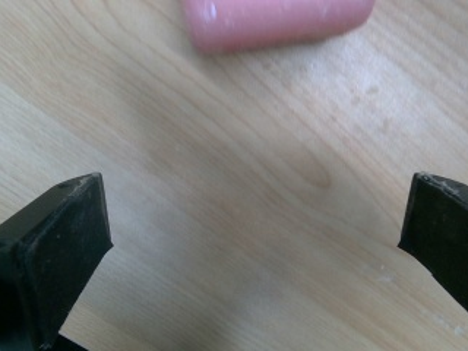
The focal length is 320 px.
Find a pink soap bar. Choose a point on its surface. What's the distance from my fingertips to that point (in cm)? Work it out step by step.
Where the fingertips would meet: at (263, 193), depth ≈ 11.2 cm
Pink soap bar: at (233, 25), depth ≈ 8.2 cm
Ahead = object depth - fingertip depth = 8.2 - 11.2 = -3.0 cm
Right of the fingertips ≈ -1.0 cm
Down from the fingertips ≈ -4.5 cm
Total distance = √(ahead² + right² + down²) = √((-3.0)² + (-1.0)² + (-4.5)²) = 5.5 cm
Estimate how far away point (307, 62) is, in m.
0.110
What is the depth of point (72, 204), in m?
0.072
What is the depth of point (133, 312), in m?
0.135
